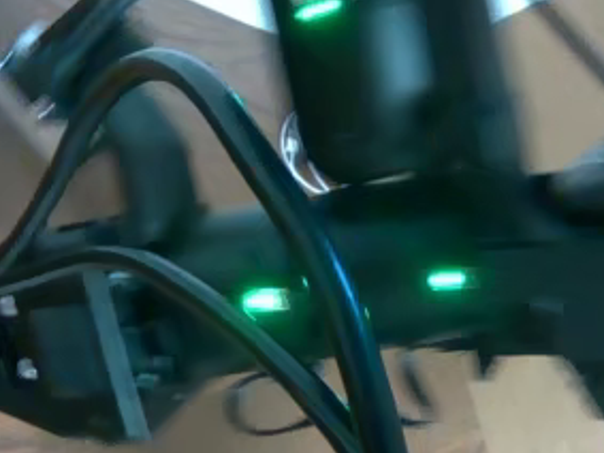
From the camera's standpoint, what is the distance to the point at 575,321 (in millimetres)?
176

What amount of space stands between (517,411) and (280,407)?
1.444 feet

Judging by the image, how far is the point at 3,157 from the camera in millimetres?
465

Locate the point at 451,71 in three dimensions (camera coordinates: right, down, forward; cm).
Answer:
(4.1, -4.2, 18.9)

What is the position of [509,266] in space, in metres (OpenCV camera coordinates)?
(0.057, 0.011, 0.184)

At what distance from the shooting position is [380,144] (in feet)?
0.634

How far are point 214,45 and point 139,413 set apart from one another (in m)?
0.536

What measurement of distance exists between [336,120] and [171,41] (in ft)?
1.576

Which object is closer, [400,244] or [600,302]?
[600,302]

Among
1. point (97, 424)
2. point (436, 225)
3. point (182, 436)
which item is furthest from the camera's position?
point (182, 436)

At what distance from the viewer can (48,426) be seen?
229 millimetres

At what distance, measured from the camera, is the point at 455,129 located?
19.2 centimetres

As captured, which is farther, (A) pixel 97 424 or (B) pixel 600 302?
(A) pixel 97 424

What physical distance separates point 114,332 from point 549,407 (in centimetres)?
78.9

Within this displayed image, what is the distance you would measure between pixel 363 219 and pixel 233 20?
0.580 meters

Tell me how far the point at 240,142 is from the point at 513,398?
893mm

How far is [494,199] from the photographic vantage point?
0.191 metres

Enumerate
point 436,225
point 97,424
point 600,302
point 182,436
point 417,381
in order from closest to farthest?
point 600,302 → point 436,225 → point 97,424 → point 182,436 → point 417,381

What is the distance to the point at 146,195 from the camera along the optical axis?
22.9 cm

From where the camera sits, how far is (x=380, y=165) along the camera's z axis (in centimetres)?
19.6

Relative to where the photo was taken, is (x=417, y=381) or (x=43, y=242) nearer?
(x=43, y=242)

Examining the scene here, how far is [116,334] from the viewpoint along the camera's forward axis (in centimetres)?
20.9

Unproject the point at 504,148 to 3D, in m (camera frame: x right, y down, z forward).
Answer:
(0.058, -0.022, 0.193)
